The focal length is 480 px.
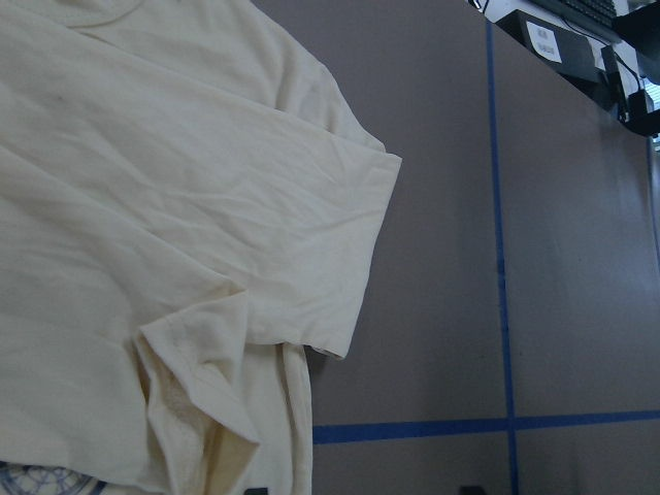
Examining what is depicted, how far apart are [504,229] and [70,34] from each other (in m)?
0.365

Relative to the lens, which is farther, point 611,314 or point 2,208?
point 611,314

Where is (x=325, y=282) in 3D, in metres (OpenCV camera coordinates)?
(-0.003, 0.019, 0.285)

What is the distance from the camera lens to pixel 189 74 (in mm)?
266

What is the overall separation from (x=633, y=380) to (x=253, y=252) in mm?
508

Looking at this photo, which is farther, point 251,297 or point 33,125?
point 251,297

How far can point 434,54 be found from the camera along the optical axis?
0.427 metres

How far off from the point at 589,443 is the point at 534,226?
0.704 feet

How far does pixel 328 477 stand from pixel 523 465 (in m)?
0.200

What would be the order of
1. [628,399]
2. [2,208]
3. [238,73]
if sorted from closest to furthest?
[2,208] < [238,73] < [628,399]

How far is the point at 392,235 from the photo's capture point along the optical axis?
0.345 meters

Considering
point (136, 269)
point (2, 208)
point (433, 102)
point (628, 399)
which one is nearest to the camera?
point (2, 208)

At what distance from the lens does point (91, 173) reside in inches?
8.67

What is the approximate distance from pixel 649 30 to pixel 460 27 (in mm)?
355

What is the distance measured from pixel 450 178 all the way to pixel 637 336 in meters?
0.366

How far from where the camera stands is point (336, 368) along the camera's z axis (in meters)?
0.288

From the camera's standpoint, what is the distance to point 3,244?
0.193 meters

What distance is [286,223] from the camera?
27.9cm

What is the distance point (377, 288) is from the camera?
1.064 ft

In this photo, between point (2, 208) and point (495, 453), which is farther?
point (495, 453)

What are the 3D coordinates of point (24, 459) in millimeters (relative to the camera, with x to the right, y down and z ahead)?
(-115, 79, 179)

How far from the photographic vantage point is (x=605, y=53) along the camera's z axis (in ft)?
2.868

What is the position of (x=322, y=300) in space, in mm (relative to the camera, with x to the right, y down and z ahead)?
(-5, 29, 278)
